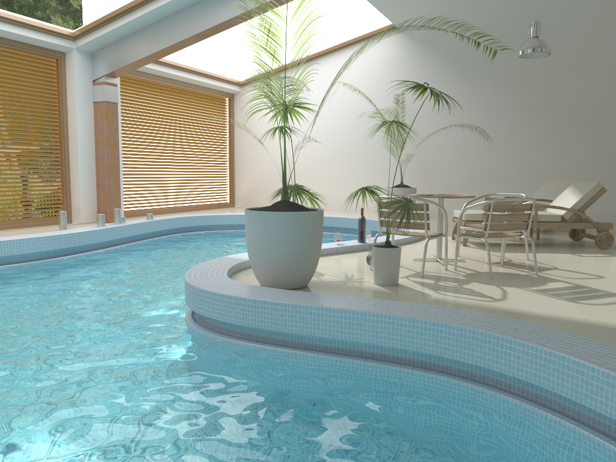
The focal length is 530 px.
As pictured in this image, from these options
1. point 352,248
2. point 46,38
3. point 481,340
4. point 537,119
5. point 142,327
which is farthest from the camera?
point 537,119

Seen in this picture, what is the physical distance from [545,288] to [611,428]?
2.11m

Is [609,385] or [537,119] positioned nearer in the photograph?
[609,385]

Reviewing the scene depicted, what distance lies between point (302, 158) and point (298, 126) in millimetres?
821

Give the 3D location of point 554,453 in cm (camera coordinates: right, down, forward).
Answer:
(107, 97, 232)

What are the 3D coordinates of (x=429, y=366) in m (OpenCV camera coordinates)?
(0.76, 0.84, 3.32)

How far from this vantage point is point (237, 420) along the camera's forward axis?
261 centimetres

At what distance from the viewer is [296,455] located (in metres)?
2.29

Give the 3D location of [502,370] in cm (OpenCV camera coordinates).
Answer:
(105, 76, 290)

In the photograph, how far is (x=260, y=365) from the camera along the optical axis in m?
3.35

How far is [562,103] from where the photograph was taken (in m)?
10.9

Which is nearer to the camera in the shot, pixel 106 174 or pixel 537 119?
pixel 106 174

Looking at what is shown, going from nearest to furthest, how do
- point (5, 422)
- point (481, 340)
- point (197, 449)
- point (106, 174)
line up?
point (197, 449), point (5, 422), point (481, 340), point (106, 174)

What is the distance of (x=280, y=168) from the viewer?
1377cm

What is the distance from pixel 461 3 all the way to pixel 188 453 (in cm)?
1115

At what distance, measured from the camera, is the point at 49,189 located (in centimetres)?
947

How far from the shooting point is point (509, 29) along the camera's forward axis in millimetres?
11139

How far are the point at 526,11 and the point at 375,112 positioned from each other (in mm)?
4109

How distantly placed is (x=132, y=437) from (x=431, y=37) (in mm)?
11325

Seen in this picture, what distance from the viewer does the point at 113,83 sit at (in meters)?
9.68

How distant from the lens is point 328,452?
2313 mm

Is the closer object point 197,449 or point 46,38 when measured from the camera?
point 197,449

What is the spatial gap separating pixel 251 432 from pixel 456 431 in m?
0.96
